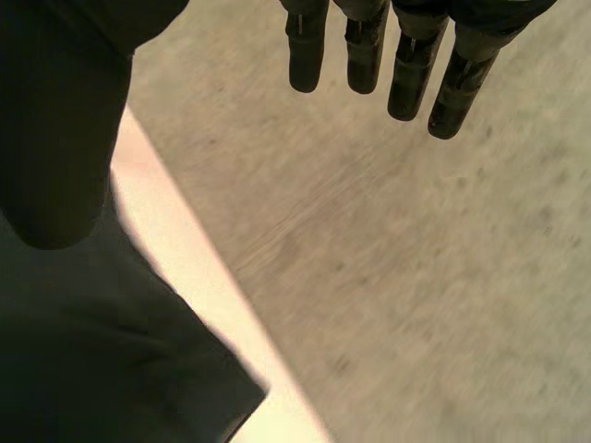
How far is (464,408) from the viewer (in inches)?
17.74

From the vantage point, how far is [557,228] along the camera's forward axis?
445 mm

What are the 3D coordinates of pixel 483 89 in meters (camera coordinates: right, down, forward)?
(0.265, -0.179, 0.500)

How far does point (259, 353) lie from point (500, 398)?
0.307 meters

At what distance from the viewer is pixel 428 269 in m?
0.490

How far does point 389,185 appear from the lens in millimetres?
525

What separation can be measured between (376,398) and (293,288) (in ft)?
0.616

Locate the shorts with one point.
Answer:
(92,360)

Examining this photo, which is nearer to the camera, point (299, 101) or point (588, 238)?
point (588, 238)

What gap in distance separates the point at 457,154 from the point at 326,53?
0.870 feet

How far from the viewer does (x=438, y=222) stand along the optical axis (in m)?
0.495

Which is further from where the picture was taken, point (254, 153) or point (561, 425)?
point (254, 153)

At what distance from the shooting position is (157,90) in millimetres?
706

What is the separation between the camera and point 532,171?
0.464m

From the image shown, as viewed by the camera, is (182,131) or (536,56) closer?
(536,56)

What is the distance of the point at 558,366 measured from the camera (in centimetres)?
42.4

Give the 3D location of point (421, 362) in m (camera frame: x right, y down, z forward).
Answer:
(0.170, 0.189, 0.476)

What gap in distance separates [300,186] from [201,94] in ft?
0.887
